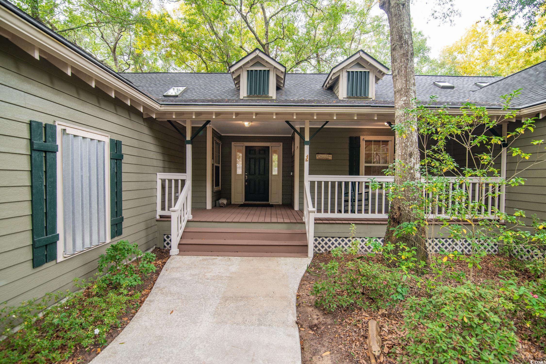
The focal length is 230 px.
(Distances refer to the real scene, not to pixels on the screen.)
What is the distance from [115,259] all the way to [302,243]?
2917 mm

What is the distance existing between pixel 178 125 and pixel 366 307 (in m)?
5.51

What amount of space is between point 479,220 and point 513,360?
4.21ft

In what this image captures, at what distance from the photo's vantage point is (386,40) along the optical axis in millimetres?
16656

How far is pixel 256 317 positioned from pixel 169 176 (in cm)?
346

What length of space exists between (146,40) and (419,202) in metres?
15.8

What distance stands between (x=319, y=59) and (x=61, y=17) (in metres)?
13.3

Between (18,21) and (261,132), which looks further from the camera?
(261,132)

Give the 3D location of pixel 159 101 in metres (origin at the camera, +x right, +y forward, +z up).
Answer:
(-2.28, 4.61, 1.61)

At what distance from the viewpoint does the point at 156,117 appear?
4.68 m

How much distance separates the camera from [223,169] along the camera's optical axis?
7.39 m

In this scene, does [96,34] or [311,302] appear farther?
[96,34]

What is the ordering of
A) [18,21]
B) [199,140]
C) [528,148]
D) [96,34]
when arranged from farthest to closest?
[96,34], [199,140], [528,148], [18,21]

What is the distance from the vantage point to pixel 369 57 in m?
5.88

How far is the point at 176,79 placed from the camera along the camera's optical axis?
7156 mm

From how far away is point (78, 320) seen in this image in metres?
2.20

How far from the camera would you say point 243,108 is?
14.6 feet

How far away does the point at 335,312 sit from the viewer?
256 cm

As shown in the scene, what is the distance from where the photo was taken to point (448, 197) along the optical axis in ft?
9.43

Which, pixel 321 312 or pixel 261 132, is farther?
pixel 261 132

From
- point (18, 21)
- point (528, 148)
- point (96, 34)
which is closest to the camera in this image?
point (18, 21)

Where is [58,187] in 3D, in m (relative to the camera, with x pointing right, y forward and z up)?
(-2.42, 2.59, -0.07)

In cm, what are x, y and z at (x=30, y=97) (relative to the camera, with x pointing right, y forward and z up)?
(-247, 234, 86)
